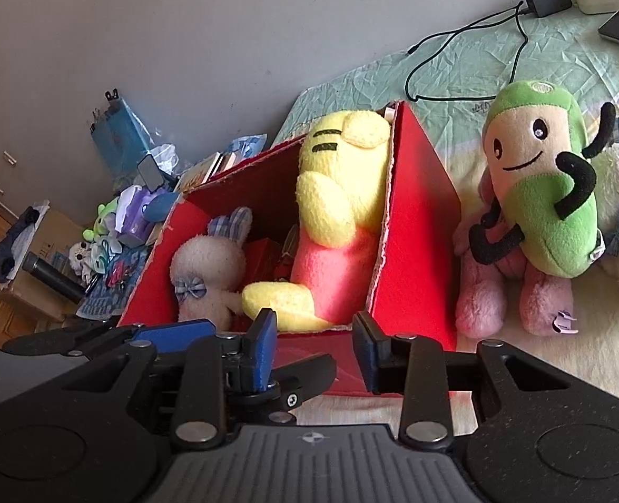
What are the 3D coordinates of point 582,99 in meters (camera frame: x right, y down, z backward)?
(0.284, -0.152, -0.312)

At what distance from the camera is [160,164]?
93.3 centimetres

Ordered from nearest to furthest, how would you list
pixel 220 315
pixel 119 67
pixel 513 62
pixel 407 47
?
pixel 220 315 < pixel 513 62 < pixel 407 47 < pixel 119 67

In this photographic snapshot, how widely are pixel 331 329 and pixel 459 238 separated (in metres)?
0.15

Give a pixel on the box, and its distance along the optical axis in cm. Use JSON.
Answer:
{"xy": [419, 217], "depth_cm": 25.4}

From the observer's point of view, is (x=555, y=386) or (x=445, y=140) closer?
(x=555, y=386)

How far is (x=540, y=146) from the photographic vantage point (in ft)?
0.64

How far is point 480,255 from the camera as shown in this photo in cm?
22.6

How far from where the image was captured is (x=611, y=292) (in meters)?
0.21

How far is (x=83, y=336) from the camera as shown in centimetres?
18.4

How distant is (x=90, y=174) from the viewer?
1276 mm

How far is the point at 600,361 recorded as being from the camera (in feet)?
0.65

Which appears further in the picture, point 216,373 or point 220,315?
point 220,315

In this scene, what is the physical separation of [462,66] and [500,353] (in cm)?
51.1

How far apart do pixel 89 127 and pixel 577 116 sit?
1243 millimetres

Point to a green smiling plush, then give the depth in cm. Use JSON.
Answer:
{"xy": [545, 196], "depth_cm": 19.2}

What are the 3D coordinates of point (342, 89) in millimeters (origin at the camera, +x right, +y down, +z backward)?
(58, -285, -653)

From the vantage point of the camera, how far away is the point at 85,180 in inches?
52.17

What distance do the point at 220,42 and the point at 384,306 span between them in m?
0.70

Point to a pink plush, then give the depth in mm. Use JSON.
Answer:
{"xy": [487, 296], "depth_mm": 249}
